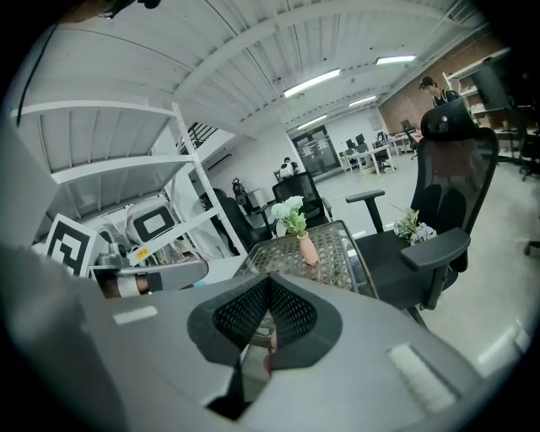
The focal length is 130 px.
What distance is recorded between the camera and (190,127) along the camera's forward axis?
3484 mm

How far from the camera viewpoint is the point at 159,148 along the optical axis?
978 mm

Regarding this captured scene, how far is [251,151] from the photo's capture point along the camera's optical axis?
14.145 ft

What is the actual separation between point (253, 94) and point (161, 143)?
7.313 ft

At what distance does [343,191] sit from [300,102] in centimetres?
289.0

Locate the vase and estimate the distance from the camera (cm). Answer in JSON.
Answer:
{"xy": [308, 249], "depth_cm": 47.9}

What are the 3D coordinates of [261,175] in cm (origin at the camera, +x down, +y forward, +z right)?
(-126.3, 448.3, -31.1)

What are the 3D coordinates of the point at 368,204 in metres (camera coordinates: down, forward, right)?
(-0.039, 0.672, 0.602)

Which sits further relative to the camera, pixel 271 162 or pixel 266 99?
pixel 271 162

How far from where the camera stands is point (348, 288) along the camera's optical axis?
12.49 inches

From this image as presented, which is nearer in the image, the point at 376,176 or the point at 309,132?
the point at 376,176

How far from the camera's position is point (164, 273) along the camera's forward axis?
0.105m

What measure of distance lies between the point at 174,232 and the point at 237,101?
9.660 ft

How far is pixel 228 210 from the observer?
1.234m

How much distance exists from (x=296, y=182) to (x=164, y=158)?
1.205 m

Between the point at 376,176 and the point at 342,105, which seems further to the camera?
the point at 342,105

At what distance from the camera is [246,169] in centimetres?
448.3

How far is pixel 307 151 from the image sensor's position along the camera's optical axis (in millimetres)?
4693
